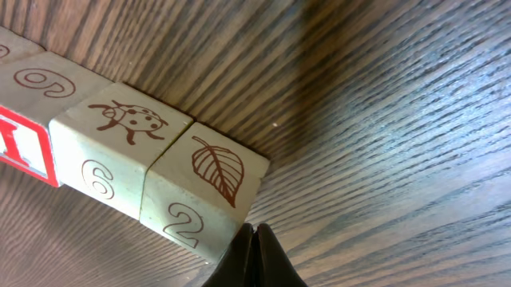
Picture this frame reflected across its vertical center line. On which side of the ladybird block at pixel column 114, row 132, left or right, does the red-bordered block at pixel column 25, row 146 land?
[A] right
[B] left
[A] right
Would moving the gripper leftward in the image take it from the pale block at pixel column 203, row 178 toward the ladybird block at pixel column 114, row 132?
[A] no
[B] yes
[B] yes
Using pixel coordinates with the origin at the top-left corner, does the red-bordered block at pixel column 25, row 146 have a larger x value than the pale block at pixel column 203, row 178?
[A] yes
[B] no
[B] no
